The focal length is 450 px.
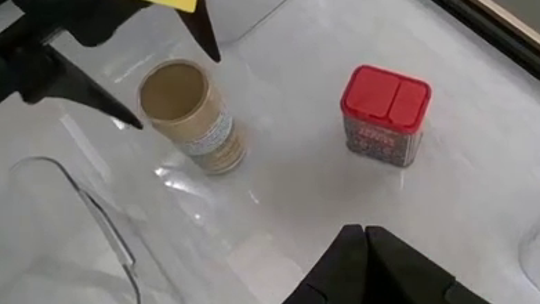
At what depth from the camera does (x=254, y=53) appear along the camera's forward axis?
496mm

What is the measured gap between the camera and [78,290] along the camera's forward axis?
0.430 m

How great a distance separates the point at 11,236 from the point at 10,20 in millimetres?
282

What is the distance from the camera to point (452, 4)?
0.451 m

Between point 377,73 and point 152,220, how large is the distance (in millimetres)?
251

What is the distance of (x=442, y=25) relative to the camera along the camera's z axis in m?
0.458

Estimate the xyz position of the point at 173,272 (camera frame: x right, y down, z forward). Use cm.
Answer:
(-8.6, 11.0, 41.7)

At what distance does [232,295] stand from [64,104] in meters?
0.290

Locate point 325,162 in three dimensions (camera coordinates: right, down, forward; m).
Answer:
(0.054, 0.010, 0.427)

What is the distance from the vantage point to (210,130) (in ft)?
1.226

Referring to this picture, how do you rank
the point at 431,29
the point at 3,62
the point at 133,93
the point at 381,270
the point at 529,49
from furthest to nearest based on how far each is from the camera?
the point at 133,93 → the point at 431,29 → the point at 529,49 → the point at 3,62 → the point at 381,270

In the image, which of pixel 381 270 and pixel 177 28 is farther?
pixel 177 28

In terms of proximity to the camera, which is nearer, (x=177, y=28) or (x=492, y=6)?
(x=492, y=6)

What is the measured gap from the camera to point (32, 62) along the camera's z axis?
0.861 feet

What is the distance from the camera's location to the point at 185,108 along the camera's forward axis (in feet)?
1.177

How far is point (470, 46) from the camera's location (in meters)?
0.441

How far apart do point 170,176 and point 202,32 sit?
0.608 feet

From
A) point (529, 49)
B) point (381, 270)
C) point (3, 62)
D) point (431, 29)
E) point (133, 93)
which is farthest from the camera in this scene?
point (133, 93)

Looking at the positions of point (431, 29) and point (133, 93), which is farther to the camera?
point (133, 93)

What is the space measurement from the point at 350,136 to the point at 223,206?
138 mm

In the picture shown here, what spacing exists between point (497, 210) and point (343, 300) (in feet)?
1.186

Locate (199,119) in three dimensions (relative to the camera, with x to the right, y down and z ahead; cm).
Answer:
(-5.3, -2.4, 35.4)

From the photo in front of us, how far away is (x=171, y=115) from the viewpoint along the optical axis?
0.357m
